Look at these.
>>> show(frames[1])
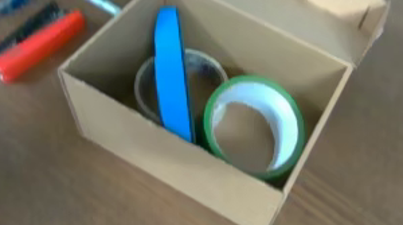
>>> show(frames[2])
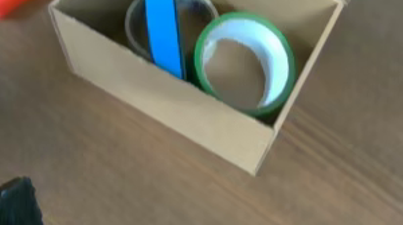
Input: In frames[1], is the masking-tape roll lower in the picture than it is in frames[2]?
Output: Yes.
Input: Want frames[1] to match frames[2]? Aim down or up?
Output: Down.
